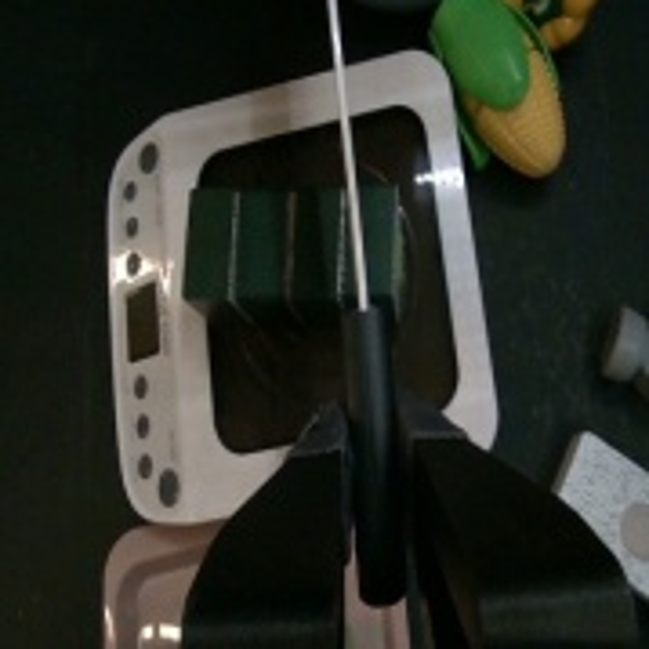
Q: Would the spot at pixel (x=288, y=1) be more than 30 in from the camera in this shot? True or false?
A: False
Q: Given the spot at pixel (x=447, y=128) and the spot at pixel (x=23, y=280), return the one farther from the camera.
A: spot at pixel (x=23, y=280)
Q: Can you tell how far the spot at pixel (x=444, y=444) is from the camera (inches)?
A: 4.3
Q: what depth is the spot at pixel (x=48, y=34) at
Use inches.
A: 15.6
Q: Please give distance of the spot at pixel (x=48, y=34) from the spot at pixel (x=23, y=280). Use inches.
A: 5.1
Q: Roughly how far is the spot at pixel (x=426, y=378) from the spot at pixel (x=444, y=444) in the actual scene (inches)?
A: 6.5
